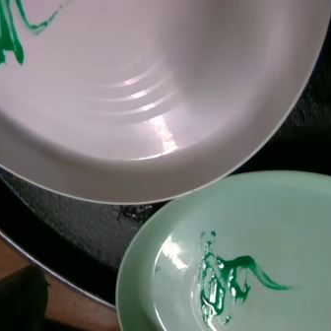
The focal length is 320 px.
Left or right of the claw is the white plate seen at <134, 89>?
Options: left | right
left

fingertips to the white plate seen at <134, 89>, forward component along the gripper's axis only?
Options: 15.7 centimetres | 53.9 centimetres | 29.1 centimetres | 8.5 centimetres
8.5 centimetres

